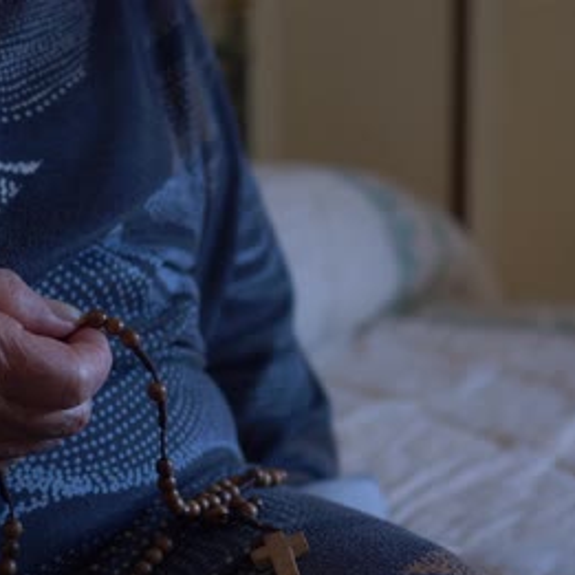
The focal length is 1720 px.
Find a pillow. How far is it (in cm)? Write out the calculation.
Location: (364, 250)
Opposite edges: (265, 205), (494, 296)
Apparent span = sqrt((494 - 265)^2 + (296 - 205)^2) = 246 px
Real span ≈ 25.0 cm
Depth = focal length * real span / apparent span = 1720 * 25.0 / 246 = 174.8 cm
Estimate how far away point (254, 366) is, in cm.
102.8
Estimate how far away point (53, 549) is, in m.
0.739
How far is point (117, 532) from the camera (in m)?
0.764
